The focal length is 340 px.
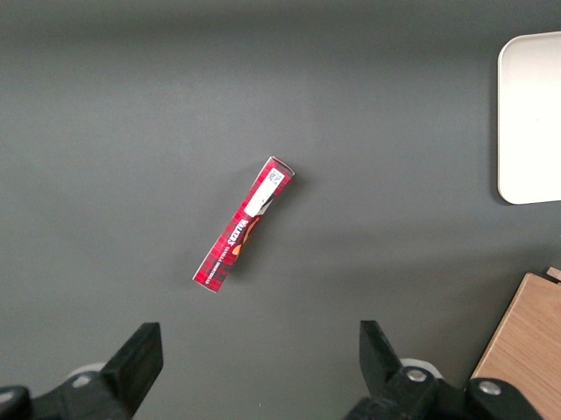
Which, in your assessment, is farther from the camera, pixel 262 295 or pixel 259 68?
pixel 262 295

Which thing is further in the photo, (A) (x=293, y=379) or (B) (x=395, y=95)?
(A) (x=293, y=379)

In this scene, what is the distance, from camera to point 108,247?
570 mm

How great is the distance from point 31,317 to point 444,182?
2.439 ft

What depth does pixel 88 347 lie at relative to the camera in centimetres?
60.4

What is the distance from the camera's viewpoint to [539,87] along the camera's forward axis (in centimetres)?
53.0

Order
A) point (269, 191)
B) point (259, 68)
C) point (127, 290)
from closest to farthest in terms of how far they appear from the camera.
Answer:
point (269, 191)
point (259, 68)
point (127, 290)

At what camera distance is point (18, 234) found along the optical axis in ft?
1.855

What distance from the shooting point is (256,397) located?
625 mm

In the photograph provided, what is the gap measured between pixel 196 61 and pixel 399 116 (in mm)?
327

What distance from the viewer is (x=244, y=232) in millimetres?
502

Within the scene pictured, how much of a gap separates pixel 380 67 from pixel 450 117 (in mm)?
137

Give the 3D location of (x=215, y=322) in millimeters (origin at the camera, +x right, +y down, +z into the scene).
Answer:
(-119, 190, 596)

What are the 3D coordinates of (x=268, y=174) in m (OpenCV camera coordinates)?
(-0.020, -0.056, 0.479)

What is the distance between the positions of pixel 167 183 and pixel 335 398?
19.37 inches

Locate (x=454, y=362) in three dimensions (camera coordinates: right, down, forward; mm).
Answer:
(313, 271, 618)

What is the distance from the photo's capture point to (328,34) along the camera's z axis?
0.514 meters

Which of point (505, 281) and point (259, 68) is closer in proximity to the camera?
point (259, 68)

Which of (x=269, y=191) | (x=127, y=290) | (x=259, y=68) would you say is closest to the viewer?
(x=269, y=191)

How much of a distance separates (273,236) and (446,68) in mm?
380

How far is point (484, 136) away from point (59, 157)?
2.250 ft

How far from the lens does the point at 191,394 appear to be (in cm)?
62.3

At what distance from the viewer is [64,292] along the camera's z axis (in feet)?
1.913
